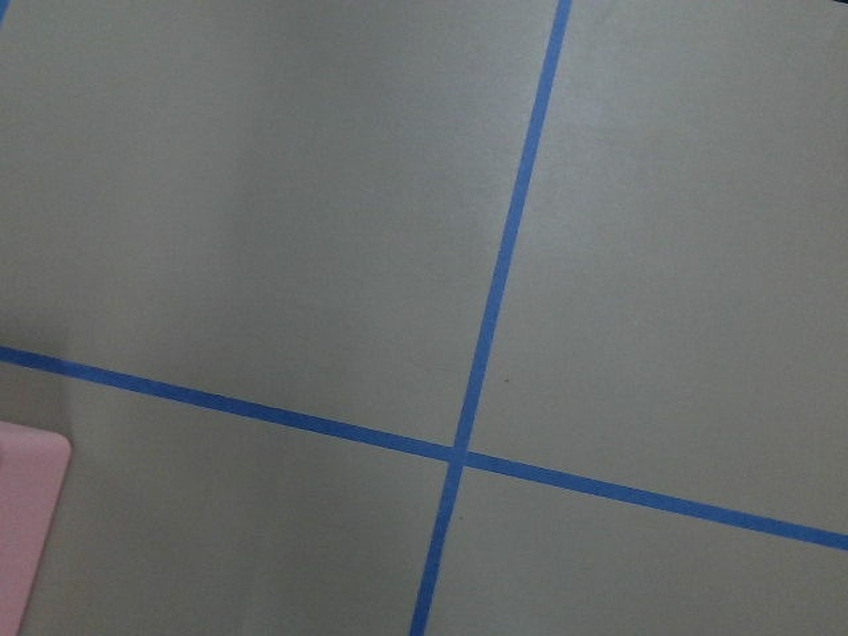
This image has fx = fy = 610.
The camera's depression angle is 82 degrees.
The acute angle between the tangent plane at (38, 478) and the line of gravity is 6 degrees.
